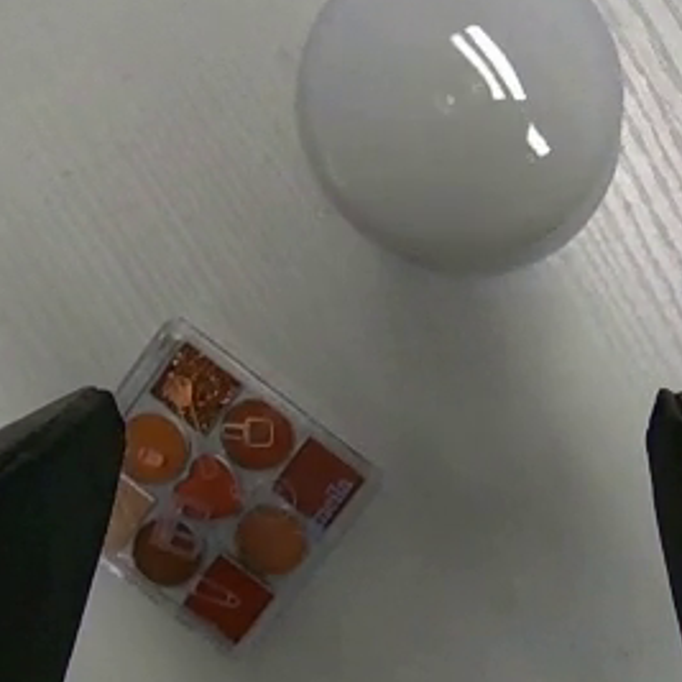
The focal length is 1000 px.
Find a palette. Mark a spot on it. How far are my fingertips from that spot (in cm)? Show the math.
Where the fingertips would meet: pixel (382, 415), depth ≈ 14.9 cm
Palette: pixel (238, 491), depth ≈ 27.0 cm
Ahead = object depth − fingertip depth = 27.0 − 14.9 = 12.1 cm
Right of the fingertips ≈ -4.4 cm
Down from the fingertips ≈ 3.4 cm
Distance = √(ahead² + right² + down²) = √(12.1² + (-4.4)² + 3.4²) = 13.3 cm
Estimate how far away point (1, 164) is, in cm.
27.0
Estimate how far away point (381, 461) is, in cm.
26.9
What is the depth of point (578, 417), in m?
0.264
